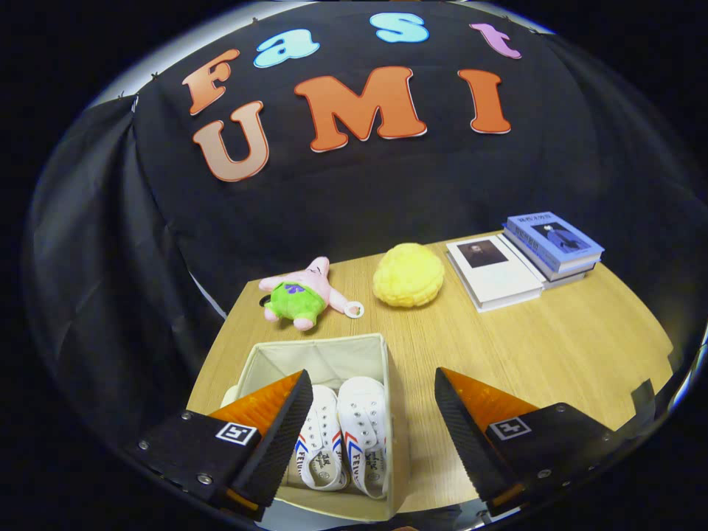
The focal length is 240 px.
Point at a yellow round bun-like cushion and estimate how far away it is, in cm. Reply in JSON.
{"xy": [409, 273], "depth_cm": 48.1}
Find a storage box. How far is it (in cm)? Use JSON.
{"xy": [340, 358], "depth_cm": 32.6}
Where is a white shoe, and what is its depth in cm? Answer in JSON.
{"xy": [324, 425], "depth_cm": 26.1}
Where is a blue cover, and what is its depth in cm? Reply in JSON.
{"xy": [560, 244], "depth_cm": 44.0}
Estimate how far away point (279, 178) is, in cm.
68.4
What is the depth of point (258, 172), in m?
0.663
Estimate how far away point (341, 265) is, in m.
0.760
